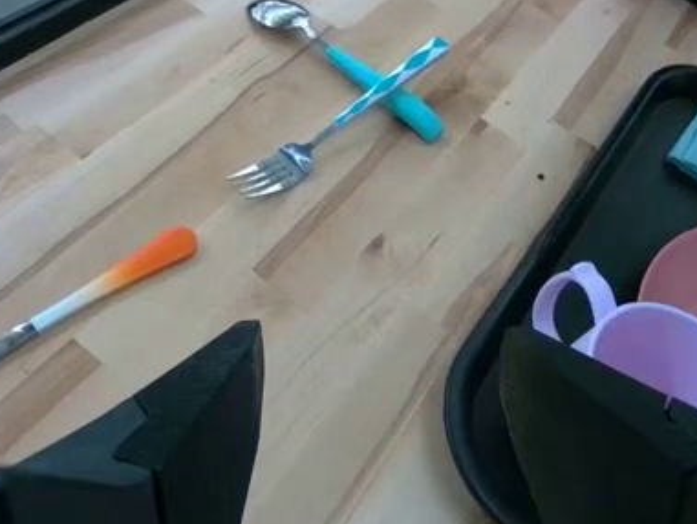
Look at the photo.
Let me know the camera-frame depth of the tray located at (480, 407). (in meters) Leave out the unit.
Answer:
0.340
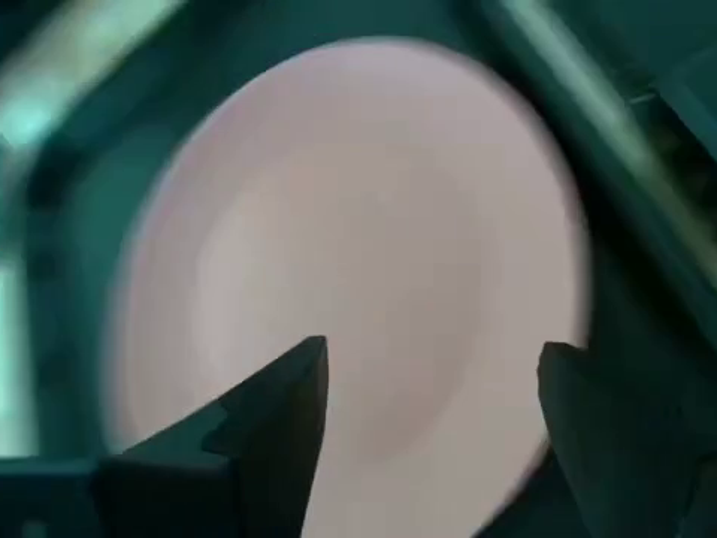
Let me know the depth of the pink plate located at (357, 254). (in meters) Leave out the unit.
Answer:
0.236
